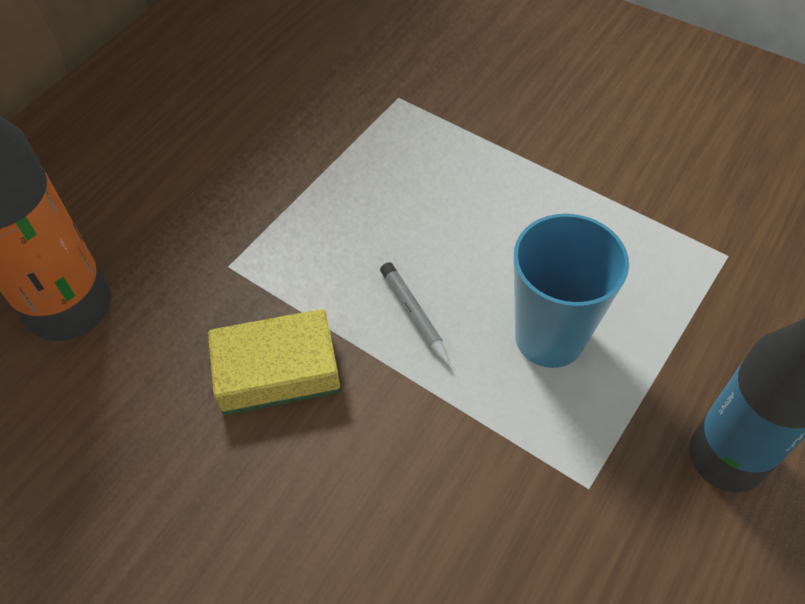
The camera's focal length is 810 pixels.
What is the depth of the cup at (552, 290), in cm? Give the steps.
Physical size ~ 12.4 cm
Endpoints: (518, 347), (595, 220)
Size in the image = sqrt((595 - 518)**2 + (347 - 220)**2) = 149 px
Distance from the camera = focal length * physical size / size in the image = 810 * 12.4 / 149 = 67.4 cm
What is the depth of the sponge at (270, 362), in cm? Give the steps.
Physical size ~ 9.7 cm
Endpoints: (211, 373), (333, 351)
Size in the image = sqrt((333 - 211)**2 + (373 - 351)**2) = 124 px
Distance from the camera = focal length * physical size / size in the image = 810 * 9.7 / 124 = 63.4 cm
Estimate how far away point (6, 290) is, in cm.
63.7
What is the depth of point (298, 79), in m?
0.88
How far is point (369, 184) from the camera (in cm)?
79.0
